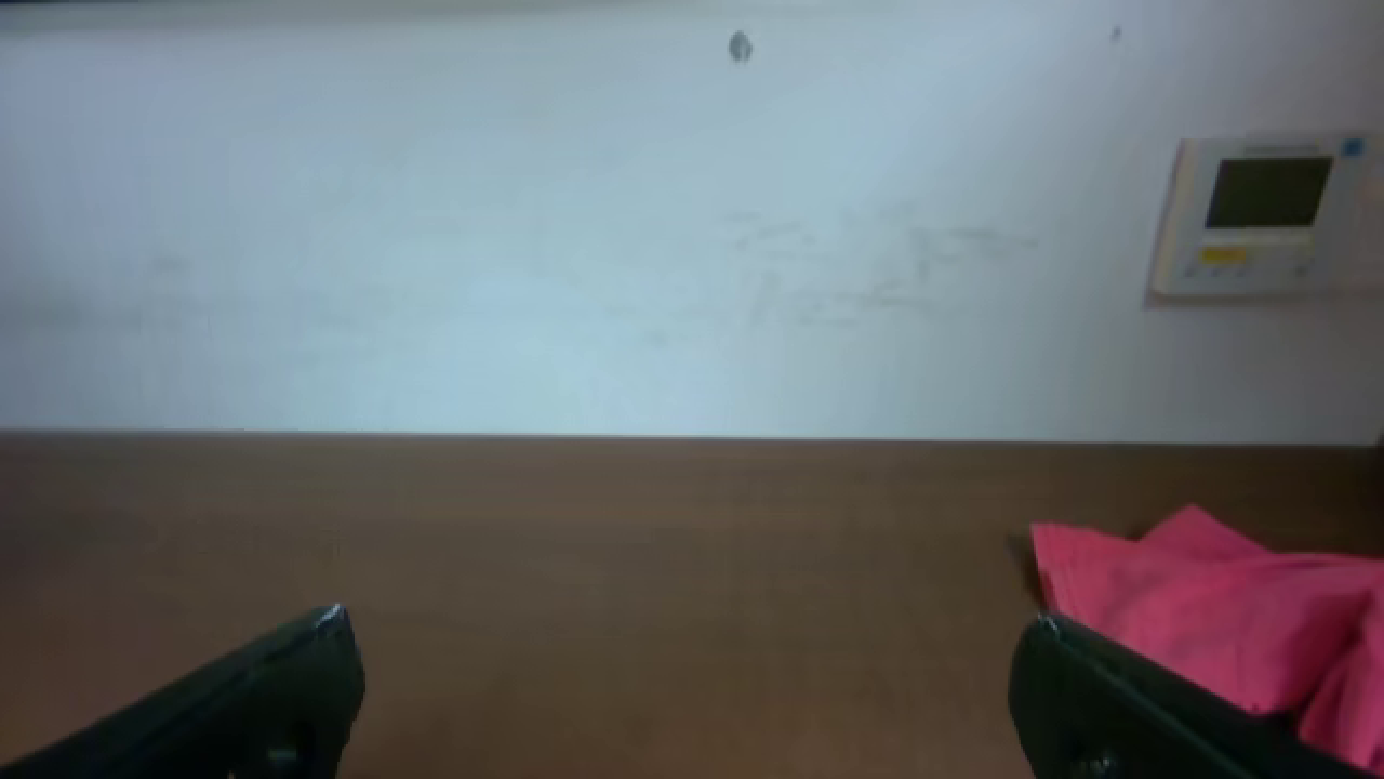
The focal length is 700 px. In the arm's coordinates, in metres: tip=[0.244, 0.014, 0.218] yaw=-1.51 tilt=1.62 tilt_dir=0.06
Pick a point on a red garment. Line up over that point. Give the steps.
Red garment: at (1238, 613)
Spot straight below the gripper: below the image
Error right in the image: about 0.276 m
Error up in the image: about 0.217 m
Image right, in the arm's axes = (cos(yaw), sin(yaw)) = (cos(-1.51), sin(-1.51)) = (0.061, -0.998)
Image up, in the arm's axes = (-sin(yaw), cos(yaw)) = (0.998, 0.061)
Move = error right * image right + error up * image up = 0.276 * (0.061, -0.998) + 0.217 * (0.998, 0.061) = (0.233, -0.262) m
Goal = tip + move = (0.244, 0.014) + (0.233, -0.262) = (0.477, -0.248) m
Distance to move = sqrt(0.233^2 + (-0.262)^2) = 0.351 m
Lined up before the move (within 0.02 m)? 0.351 >= 0.02, so no
